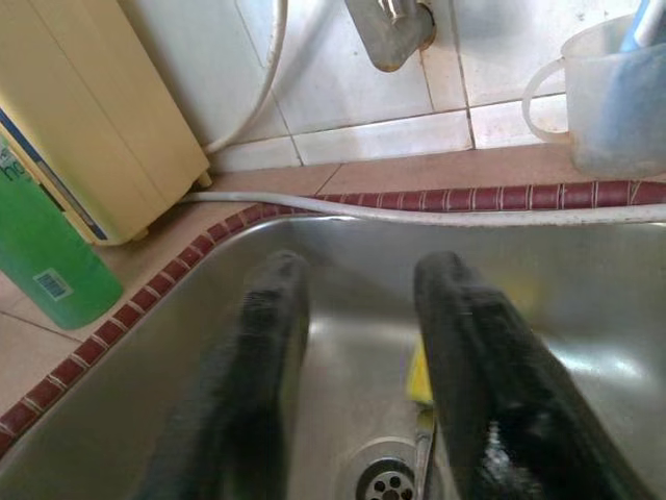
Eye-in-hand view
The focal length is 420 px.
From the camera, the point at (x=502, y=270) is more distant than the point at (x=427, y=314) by 225 millimeters.
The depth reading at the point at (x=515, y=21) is 288 millimeters.
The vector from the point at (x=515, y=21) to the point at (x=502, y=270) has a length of 175 millimeters.
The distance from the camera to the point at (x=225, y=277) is 414 millimeters.
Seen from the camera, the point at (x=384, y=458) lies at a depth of 345 millimeters.
